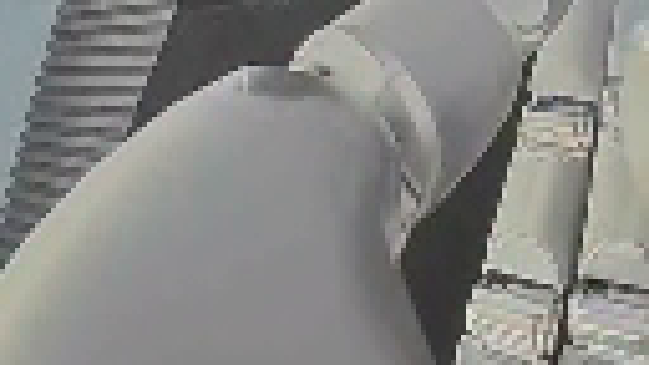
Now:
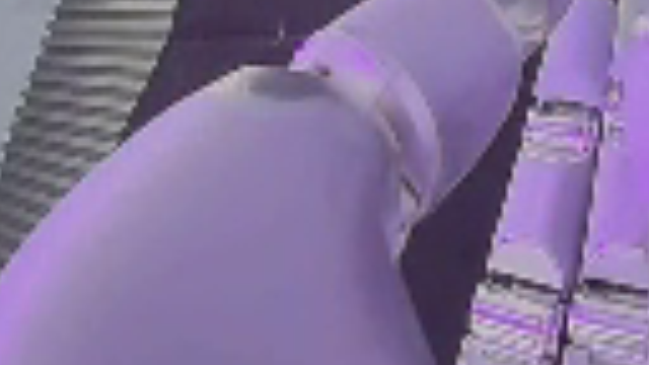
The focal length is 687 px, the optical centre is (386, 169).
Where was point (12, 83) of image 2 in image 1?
[25, 72]
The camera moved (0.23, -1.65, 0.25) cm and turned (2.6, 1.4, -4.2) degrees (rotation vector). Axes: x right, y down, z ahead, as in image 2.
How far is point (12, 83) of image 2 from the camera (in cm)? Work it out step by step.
Same point in image 1: (25, 72)
Lens distortion: too large to triangulate
Depth ≈ 142.6 cm
